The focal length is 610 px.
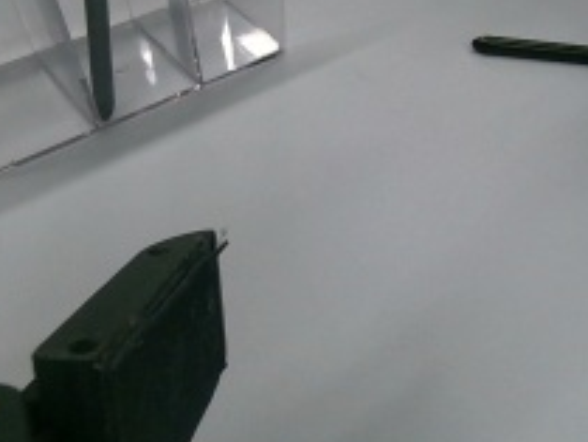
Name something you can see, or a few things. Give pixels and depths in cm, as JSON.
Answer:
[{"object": "dark stick", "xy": [94, 7], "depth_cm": 20.1}, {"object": "black pen", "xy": [572, 52], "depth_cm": 25.5}]

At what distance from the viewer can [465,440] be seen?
0.15 meters

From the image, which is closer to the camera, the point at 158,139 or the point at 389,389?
the point at 389,389

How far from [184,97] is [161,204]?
5.5 cm

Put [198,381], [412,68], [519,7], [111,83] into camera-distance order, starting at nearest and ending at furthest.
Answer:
1. [198,381]
2. [111,83]
3. [412,68]
4. [519,7]

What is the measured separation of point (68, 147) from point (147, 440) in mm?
173

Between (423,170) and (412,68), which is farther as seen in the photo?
(412,68)

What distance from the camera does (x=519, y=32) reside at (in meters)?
0.27

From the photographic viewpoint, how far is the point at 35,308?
187 mm

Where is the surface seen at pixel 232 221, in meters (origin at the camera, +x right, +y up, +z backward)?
(-0.019, 0.000, -0.205)

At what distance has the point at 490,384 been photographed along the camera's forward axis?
0.537 feet

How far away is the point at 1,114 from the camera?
208 millimetres

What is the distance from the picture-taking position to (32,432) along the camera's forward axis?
2.62 inches

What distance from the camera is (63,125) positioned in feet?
0.73

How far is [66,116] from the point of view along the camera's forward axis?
0.727ft

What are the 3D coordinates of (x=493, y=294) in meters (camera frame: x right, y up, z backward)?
(0.062, -0.023, -0.182)

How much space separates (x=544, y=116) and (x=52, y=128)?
0.597 ft

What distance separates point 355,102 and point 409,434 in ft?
0.44
